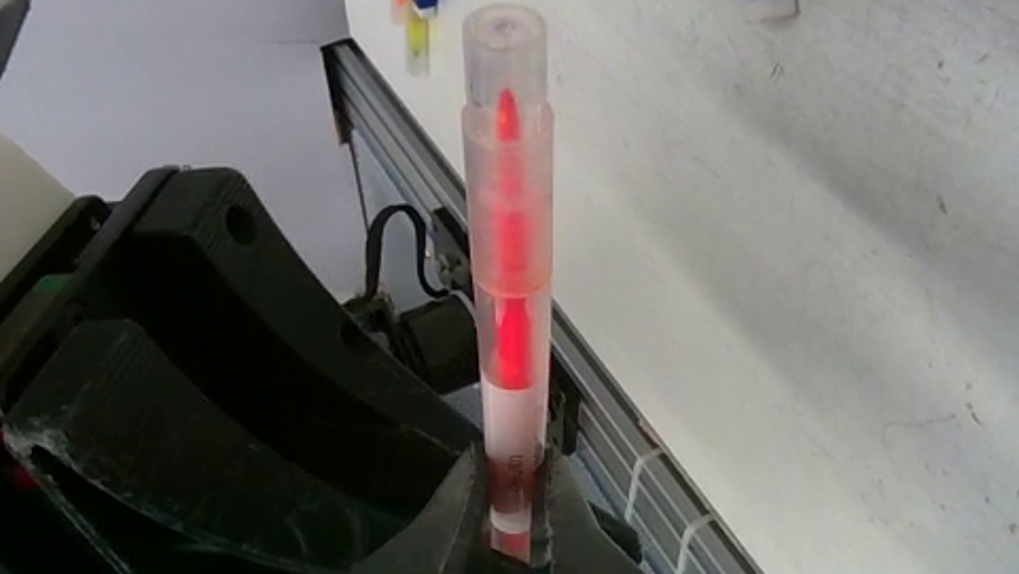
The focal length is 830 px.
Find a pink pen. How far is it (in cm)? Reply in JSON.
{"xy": [507, 117], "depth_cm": 9.5}
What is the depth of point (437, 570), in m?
0.092
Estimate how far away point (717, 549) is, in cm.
40.5
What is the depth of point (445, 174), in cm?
57.6
